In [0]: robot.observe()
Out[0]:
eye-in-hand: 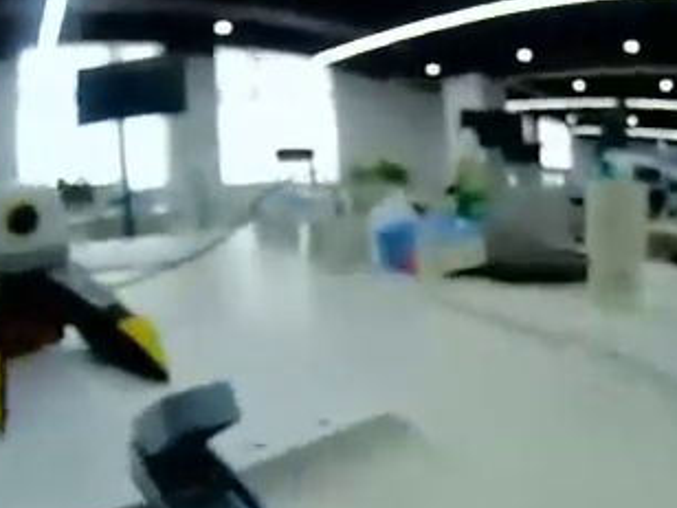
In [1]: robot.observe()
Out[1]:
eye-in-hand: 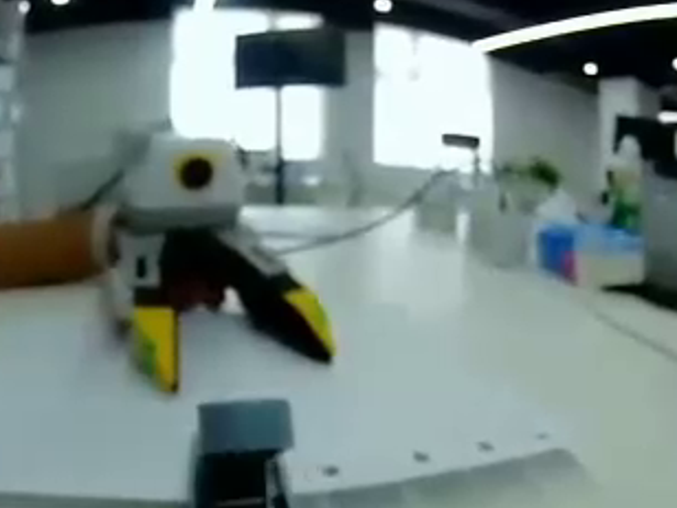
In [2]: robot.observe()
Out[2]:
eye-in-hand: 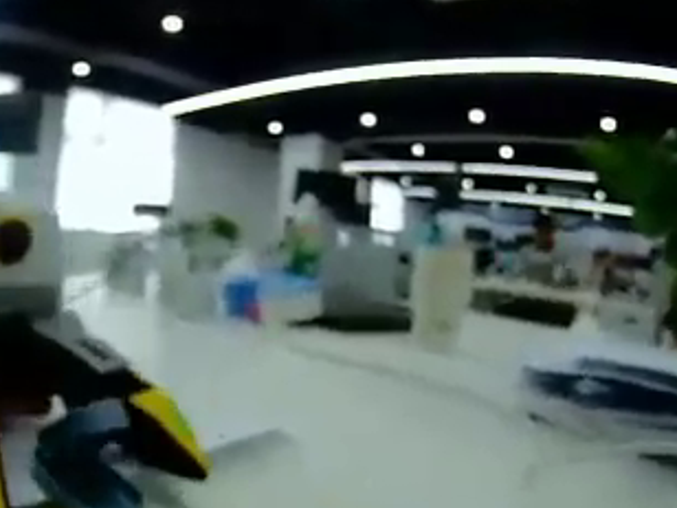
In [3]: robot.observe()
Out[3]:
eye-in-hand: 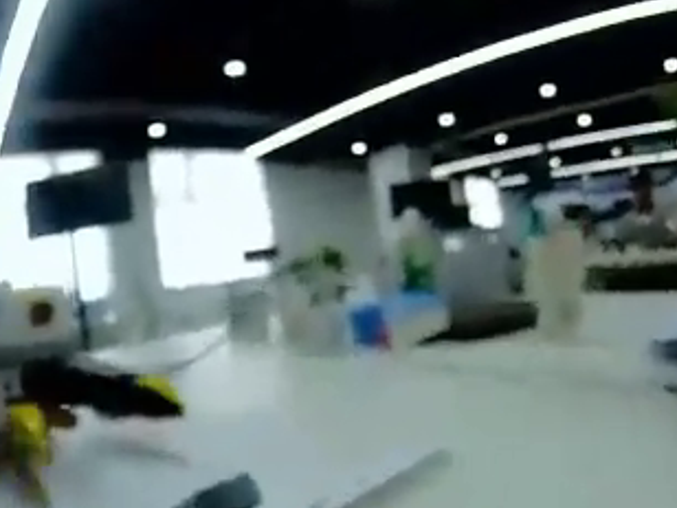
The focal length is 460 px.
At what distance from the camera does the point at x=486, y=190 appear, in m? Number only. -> 5.37
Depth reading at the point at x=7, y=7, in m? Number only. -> 2.10
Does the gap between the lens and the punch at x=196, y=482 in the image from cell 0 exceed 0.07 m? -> yes
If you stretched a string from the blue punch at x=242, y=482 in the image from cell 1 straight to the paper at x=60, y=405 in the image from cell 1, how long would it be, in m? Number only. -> 0.12
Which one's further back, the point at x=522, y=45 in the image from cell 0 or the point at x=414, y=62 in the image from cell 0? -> point at x=414, y=62 in the image from cell 0
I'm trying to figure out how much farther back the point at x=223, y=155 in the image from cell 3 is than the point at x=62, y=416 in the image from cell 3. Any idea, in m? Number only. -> 5.14
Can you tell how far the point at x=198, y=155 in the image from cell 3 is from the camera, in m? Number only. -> 5.23
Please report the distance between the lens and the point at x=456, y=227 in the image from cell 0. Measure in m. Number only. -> 0.58
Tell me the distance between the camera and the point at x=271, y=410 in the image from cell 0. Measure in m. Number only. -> 0.22
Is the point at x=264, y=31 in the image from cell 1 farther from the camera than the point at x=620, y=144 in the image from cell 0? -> no
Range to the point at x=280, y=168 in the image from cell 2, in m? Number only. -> 6.26
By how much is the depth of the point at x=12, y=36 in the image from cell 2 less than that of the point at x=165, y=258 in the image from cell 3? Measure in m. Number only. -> 1.68
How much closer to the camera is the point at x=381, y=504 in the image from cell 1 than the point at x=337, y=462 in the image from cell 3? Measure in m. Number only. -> 0.13
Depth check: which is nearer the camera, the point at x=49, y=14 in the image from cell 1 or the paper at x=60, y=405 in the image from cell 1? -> paper at x=60, y=405 in the image from cell 1
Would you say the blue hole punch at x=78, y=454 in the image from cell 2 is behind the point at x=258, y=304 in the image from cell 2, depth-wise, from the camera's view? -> no
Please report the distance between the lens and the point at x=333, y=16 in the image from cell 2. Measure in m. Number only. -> 3.56
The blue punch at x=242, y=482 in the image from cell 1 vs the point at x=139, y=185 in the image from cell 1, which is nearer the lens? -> blue punch at x=242, y=482 in the image from cell 1
